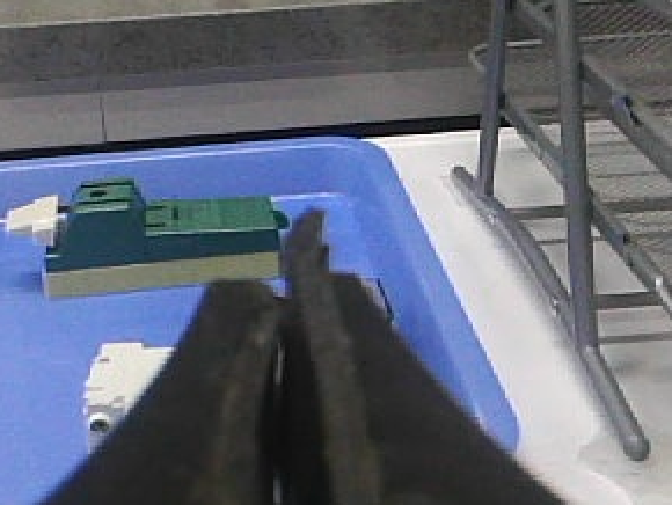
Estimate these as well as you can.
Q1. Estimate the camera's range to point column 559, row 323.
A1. 55.0 centimetres.

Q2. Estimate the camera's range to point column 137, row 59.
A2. 72.6 centimetres.

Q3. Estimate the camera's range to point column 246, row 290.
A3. 11.5 centimetres.

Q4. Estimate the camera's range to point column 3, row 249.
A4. 62.5 centimetres.

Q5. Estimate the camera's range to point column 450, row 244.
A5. 63.0 centimetres.

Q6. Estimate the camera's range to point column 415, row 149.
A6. 74.7 centimetres.

